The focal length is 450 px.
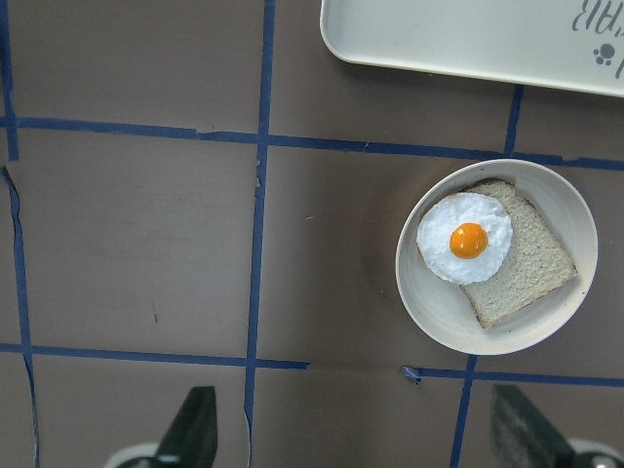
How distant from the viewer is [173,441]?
11.3 cm

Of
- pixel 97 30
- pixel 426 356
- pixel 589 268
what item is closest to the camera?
pixel 97 30

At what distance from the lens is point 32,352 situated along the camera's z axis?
0.487m

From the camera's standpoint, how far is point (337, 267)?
1.544 feet

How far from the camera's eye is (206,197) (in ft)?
1.483

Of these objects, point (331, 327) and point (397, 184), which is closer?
point (397, 184)

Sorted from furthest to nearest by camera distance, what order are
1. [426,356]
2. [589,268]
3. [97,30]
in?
[426,356] > [589,268] > [97,30]

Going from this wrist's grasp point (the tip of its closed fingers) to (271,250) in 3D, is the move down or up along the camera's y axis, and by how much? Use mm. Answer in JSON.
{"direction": "up", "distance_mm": 41}

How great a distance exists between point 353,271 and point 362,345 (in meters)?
0.085

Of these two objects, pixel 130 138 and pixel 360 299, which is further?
pixel 360 299

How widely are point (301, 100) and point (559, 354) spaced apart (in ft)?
1.281

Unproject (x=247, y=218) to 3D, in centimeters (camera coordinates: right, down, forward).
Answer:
(-7.0, -1.4, 45.8)

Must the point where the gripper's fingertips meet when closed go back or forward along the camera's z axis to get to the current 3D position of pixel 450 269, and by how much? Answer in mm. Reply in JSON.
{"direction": "forward", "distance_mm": 284}

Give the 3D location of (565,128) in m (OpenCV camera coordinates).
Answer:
(0.245, -0.103, 0.442)

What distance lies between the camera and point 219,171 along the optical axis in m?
0.446

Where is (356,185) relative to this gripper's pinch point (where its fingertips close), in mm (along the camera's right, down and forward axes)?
(28, -106, 291)

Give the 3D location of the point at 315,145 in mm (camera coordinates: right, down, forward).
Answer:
(-1, -86, 442)

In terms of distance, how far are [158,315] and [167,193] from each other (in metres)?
0.132

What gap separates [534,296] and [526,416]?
1.228 ft

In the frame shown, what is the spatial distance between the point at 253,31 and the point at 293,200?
0.532ft

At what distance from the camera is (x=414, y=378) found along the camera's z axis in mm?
501

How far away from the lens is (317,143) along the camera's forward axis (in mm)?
442

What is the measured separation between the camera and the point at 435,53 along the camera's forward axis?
42.2 cm

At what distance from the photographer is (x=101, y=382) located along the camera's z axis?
0.497 metres

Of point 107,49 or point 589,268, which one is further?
point 589,268

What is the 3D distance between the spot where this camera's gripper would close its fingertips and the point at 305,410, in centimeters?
37.7

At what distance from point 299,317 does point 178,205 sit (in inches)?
6.74
